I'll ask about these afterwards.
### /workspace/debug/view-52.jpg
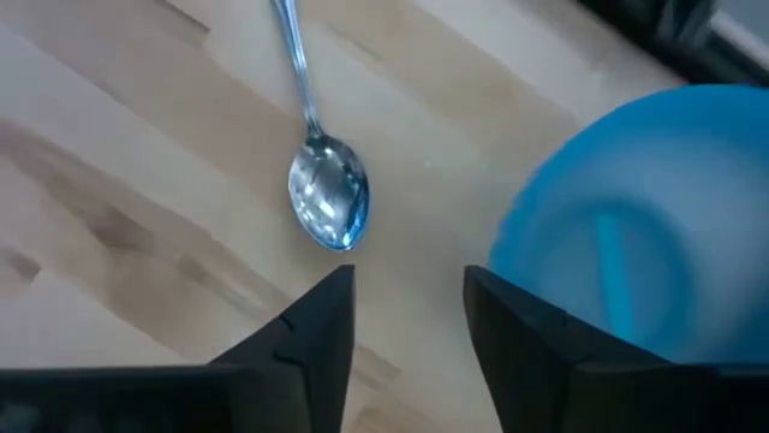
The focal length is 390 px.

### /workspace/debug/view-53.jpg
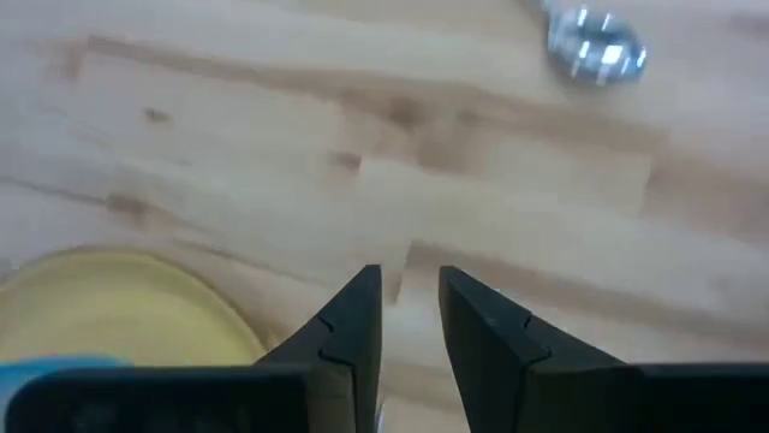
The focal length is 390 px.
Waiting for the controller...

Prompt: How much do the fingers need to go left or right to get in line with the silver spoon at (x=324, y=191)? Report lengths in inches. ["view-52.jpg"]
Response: Just about 1.6 inches left.

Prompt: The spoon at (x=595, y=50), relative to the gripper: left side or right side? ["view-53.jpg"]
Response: Right, I think.

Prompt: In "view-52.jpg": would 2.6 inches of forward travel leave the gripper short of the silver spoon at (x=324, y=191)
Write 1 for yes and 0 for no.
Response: 1

